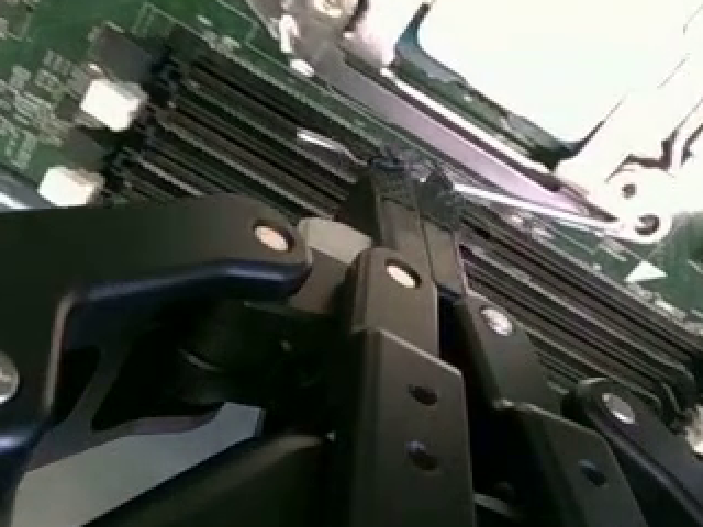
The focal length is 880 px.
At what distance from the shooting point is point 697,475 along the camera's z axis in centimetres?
11.0

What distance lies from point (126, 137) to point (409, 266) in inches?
2.79

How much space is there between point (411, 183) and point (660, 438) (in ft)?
0.20

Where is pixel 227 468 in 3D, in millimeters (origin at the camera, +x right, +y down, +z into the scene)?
(-11, 19, 80)

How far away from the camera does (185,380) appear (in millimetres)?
106

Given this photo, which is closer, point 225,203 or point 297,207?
point 225,203

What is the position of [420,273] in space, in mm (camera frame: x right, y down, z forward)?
(10, 1, 123)

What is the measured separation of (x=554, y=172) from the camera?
0.17 metres

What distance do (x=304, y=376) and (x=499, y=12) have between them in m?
0.08

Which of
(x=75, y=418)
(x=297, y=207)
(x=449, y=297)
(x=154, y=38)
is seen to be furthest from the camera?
(x=297, y=207)

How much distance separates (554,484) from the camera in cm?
8.9

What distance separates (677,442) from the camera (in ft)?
0.38

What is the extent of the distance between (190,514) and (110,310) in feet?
0.09

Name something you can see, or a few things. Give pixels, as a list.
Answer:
- thin wire locking lever (552, 205)

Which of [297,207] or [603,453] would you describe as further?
[297,207]

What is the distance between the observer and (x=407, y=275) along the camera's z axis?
12.2 cm

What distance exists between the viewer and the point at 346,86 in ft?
0.55

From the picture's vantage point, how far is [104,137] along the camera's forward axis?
159 millimetres
